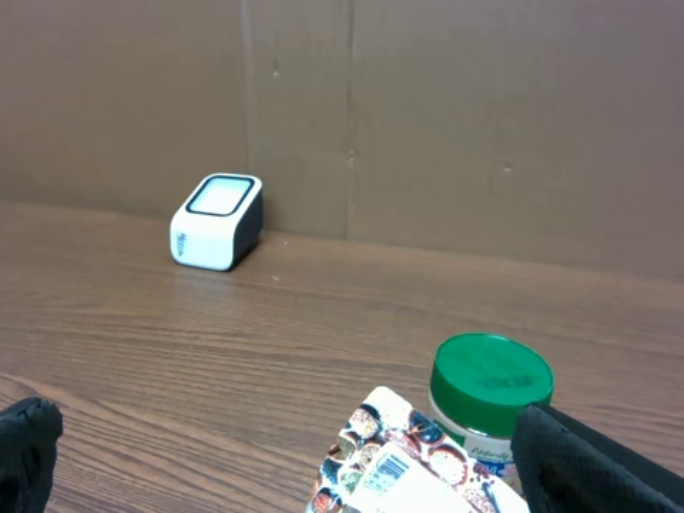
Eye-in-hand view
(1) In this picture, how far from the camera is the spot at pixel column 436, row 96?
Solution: 22.1 inches
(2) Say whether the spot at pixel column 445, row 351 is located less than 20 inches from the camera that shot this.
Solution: yes
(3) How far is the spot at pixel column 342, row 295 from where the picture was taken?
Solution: 20.5 inches
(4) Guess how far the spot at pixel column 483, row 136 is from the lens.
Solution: 22.4 inches
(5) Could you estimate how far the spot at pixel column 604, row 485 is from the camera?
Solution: 2.9 inches
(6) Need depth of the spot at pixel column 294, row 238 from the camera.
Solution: 26.0 inches
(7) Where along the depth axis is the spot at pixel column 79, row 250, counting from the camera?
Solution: 23.9 inches
